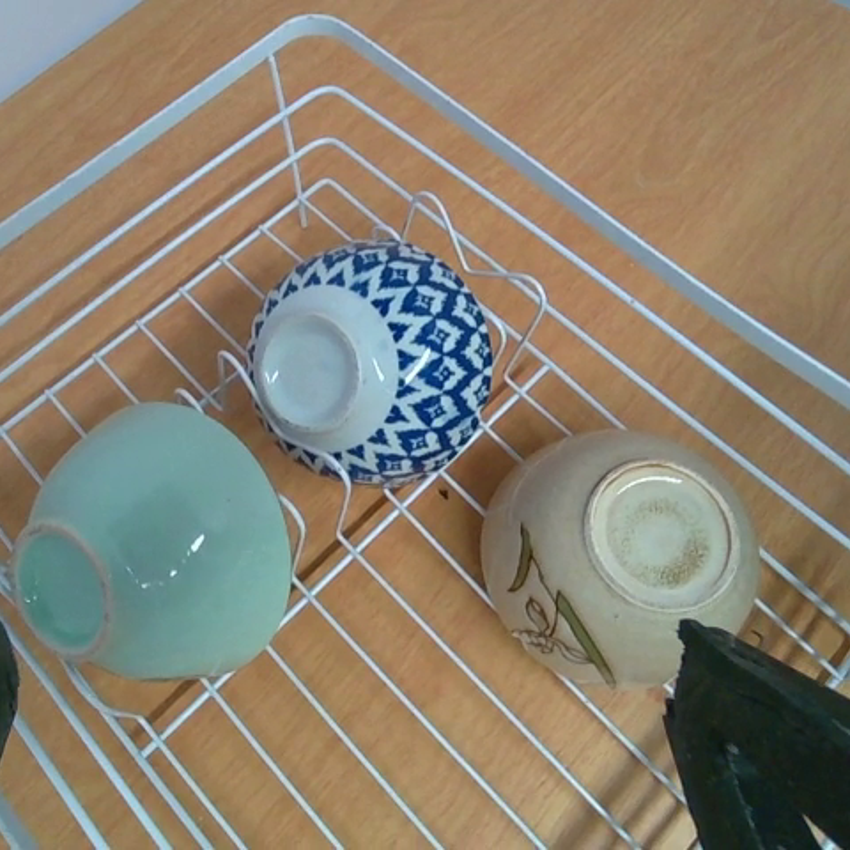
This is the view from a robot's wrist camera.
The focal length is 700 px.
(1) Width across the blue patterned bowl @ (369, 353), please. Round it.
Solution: 10 cm
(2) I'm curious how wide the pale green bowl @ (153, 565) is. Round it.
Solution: 10 cm
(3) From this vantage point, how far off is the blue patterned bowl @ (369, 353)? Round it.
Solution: 27 cm
